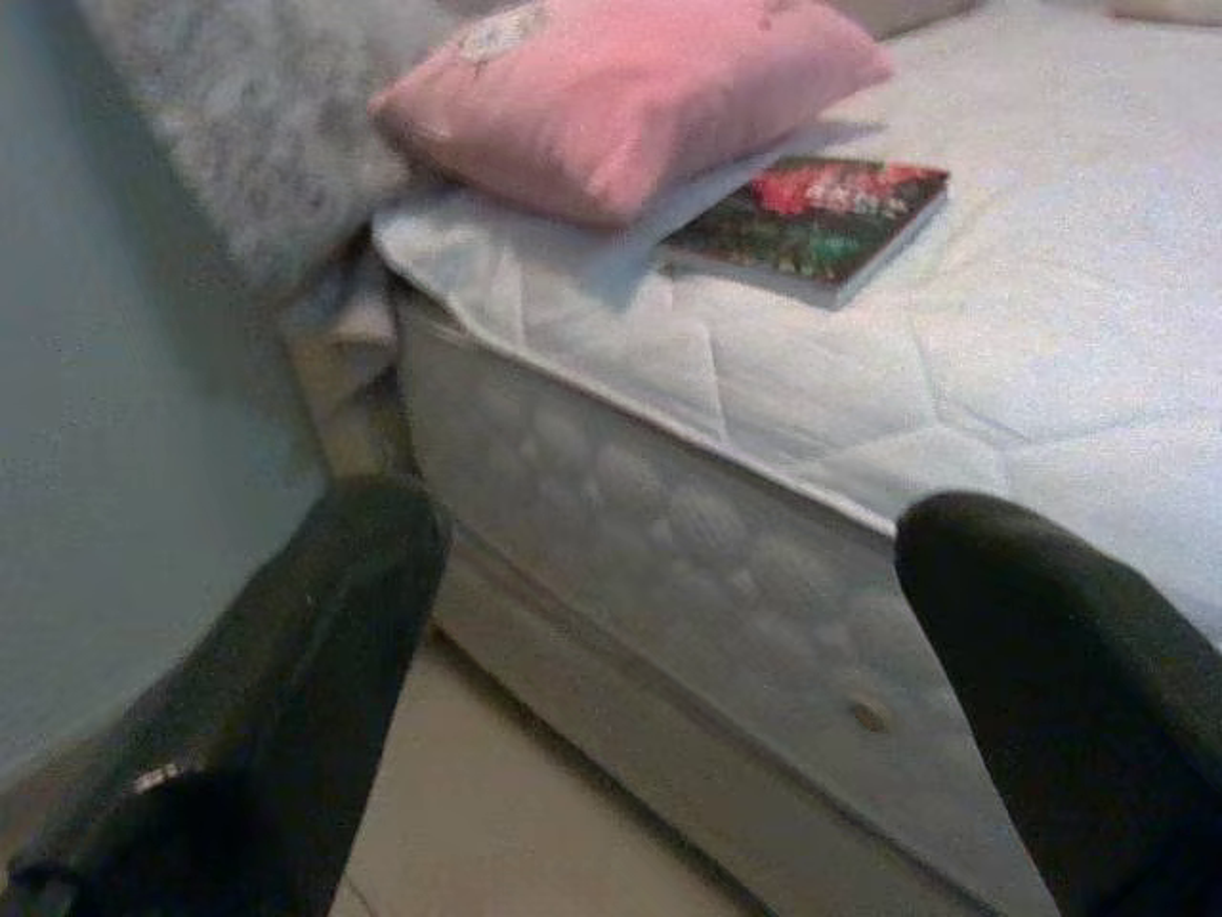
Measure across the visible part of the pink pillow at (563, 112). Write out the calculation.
Physical size ≈ 37.8 cm
Edge pixels: (371, 112), (818, 112)
Apparent size = 818 - 371 = 447 px
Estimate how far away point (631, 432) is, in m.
0.530
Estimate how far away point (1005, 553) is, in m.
0.082
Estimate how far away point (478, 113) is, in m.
0.553
